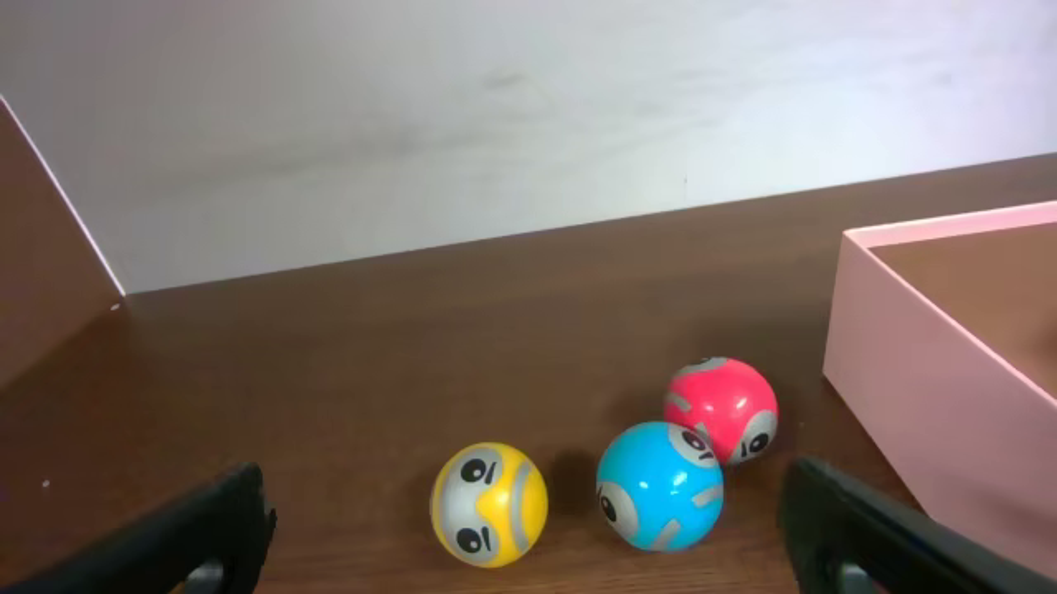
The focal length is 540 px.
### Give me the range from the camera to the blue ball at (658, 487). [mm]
233 mm

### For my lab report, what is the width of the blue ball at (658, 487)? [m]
0.056 m

